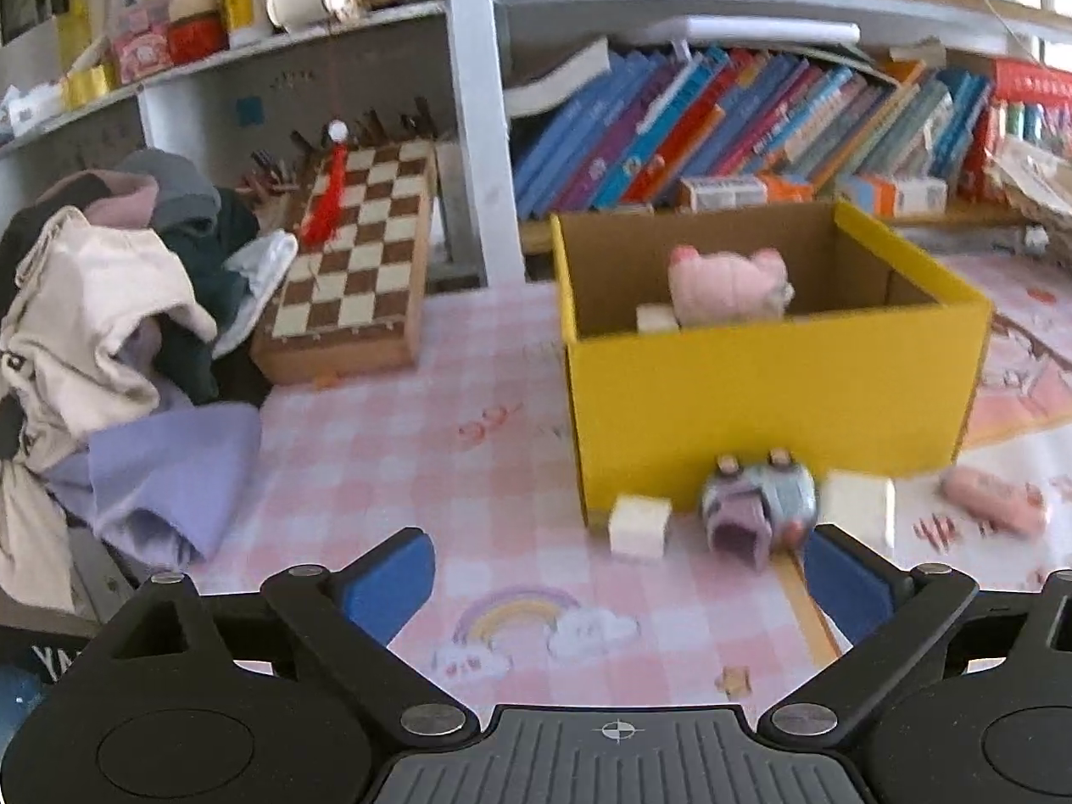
Looking at a transparency of this image from the side where it reads correctly, is the purple-grey toy to the left or right?
(a) left
(b) right
(b)
Sweeping your eyes across this photo in one direction, from which side, right or left, should you start so that the larger white block at 860,504 is seen before the small white cube at 639,524?
(a) left
(b) right
(b)
